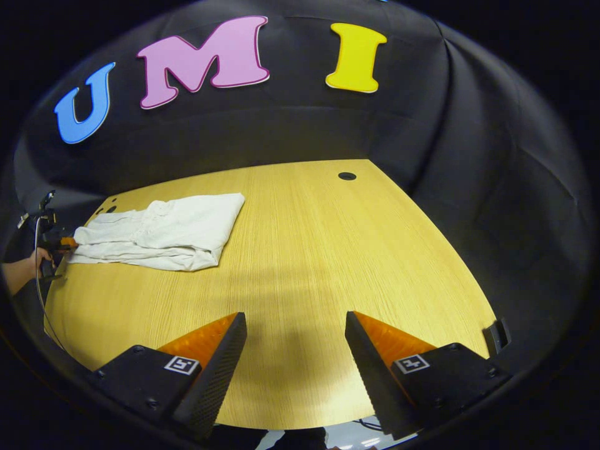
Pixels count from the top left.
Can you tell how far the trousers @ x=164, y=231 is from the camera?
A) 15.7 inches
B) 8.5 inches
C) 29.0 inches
A
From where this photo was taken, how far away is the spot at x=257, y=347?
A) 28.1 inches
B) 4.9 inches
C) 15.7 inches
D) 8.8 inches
D
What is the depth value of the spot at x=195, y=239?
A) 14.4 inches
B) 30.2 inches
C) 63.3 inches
A
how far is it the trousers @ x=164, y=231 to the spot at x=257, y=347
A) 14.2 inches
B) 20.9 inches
A
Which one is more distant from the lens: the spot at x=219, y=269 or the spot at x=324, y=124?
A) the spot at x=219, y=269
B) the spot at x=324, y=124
B
